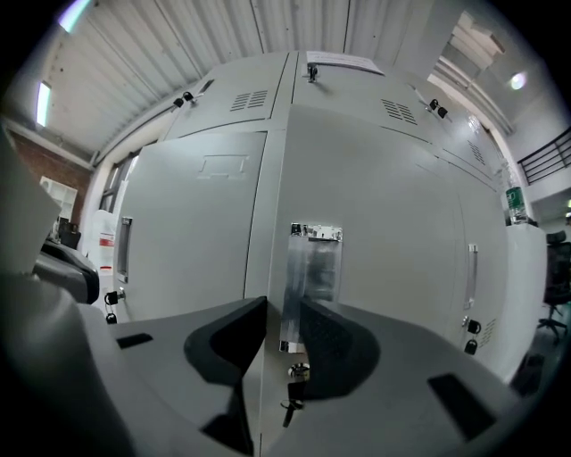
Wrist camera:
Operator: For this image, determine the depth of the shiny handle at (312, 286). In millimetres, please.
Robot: The shiny handle at (312, 286) has a depth from the camera of 110 mm.
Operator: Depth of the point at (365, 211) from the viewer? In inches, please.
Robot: The z-distance from the camera to the point at (365, 211) is 4.9 in.
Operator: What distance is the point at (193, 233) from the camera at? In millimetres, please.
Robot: The point at (193, 233) sits 148 mm from the camera.
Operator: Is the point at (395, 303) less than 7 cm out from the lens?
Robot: No.
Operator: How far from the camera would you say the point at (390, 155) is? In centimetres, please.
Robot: The distance from the camera to the point at (390, 155) is 14.2 cm.
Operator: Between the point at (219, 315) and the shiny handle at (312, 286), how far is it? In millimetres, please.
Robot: The estimated distance from the point at (219, 315) to the shiny handle at (312, 286) is 76 mm.
